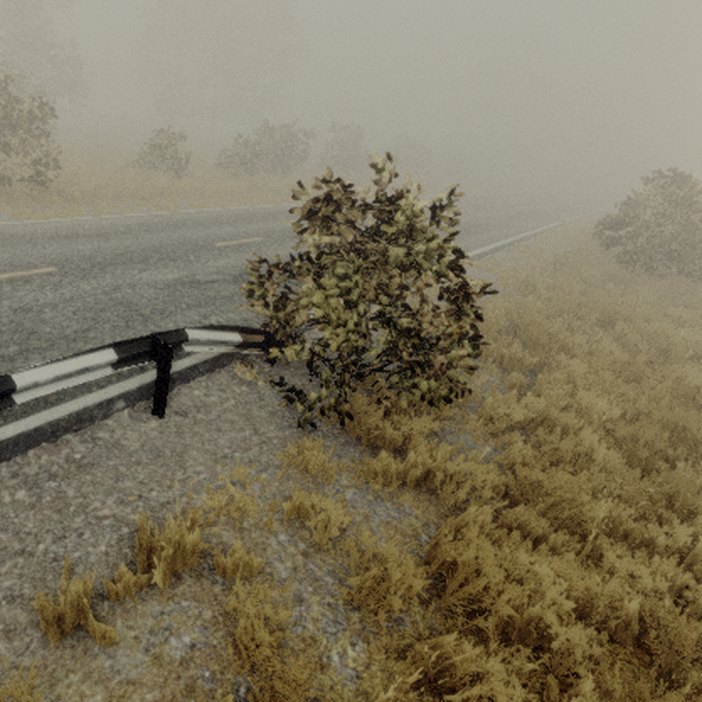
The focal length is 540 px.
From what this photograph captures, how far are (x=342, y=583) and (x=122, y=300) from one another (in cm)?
555

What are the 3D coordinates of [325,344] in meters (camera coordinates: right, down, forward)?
(-0.32, -0.08, 6.05)

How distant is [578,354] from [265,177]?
771 inches

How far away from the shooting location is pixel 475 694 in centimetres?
341

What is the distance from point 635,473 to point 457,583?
3.19 meters

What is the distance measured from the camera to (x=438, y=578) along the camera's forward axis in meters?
4.54

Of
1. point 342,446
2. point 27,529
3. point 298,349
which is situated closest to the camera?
point 27,529

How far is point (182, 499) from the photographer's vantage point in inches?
178

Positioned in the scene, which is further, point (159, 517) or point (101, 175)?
point (101, 175)

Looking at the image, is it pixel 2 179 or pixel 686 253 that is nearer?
pixel 2 179

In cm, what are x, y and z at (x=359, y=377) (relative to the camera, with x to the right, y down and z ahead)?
(5, 25, 520)

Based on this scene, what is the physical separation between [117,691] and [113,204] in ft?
49.9

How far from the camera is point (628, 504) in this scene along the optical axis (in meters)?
5.99

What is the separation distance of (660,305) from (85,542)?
587 inches

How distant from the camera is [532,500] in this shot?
565 centimetres

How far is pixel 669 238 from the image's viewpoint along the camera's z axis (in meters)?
19.3

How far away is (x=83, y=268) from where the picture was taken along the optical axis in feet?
28.3

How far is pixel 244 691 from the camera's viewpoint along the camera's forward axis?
10.5ft

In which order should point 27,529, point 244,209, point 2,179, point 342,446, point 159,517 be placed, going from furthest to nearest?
1. point 244,209
2. point 2,179
3. point 342,446
4. point 159,517
5. point 27,529

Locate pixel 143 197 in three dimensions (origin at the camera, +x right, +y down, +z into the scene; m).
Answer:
(-6.93, -5.12, 17.06)

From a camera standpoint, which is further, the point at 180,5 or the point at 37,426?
the point at 180,5
